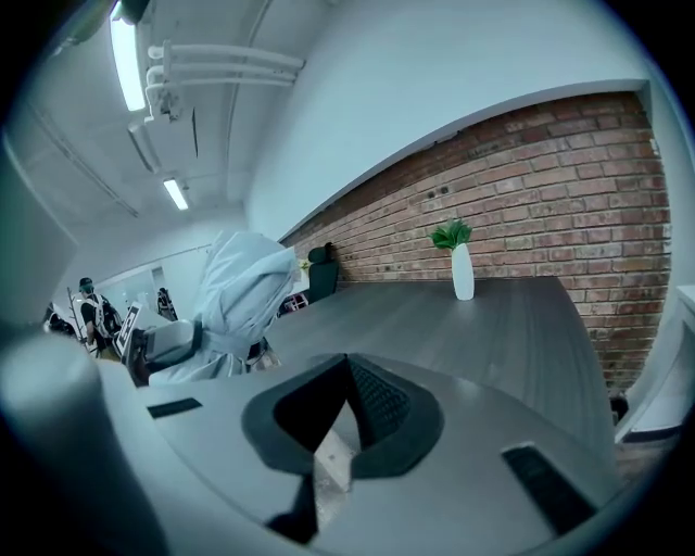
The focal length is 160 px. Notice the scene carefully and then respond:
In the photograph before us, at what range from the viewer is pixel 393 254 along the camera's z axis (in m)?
1.007

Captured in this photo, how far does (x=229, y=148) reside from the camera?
1896 mm

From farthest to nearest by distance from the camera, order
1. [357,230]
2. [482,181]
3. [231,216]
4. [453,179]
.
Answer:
[231,216], [357,230], [453,179], [482,181]

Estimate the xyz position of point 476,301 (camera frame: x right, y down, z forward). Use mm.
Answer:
(454, 98, 491)

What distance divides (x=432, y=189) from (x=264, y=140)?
2.445m

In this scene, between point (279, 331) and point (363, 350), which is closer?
point (363, 350)

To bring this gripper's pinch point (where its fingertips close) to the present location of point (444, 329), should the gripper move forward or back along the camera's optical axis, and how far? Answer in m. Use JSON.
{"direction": "forward", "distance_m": 0.309}

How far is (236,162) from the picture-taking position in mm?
2315

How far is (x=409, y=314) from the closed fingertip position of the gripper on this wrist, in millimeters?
526

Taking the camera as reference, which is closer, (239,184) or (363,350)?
(363,350)

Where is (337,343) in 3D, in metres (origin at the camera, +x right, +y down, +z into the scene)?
(-0.036, 0.232, 0.517)

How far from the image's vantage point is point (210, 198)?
3112mm

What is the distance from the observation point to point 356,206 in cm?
113.0

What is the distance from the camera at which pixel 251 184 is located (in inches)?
108.90

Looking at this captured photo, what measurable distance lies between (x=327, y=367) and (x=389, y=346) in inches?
15.16

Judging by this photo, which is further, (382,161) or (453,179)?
(382,161)

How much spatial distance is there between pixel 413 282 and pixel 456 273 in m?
0.379

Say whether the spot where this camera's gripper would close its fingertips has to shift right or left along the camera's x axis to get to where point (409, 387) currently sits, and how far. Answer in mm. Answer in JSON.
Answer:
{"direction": "right", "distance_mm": 35}

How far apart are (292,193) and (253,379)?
178.6 cm

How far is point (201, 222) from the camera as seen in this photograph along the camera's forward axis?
3194mm

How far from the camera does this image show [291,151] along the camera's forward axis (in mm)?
1346

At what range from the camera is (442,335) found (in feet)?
1.301

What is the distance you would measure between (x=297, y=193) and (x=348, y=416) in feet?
5.512

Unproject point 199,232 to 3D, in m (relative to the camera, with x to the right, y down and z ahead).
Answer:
(-3.681, -1.014, 3.168)

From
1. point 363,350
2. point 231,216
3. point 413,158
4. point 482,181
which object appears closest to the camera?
point 363,350

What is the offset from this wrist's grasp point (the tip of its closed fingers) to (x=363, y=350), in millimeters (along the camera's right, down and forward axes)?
(51, 168, 340)

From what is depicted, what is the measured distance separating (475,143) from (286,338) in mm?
1172
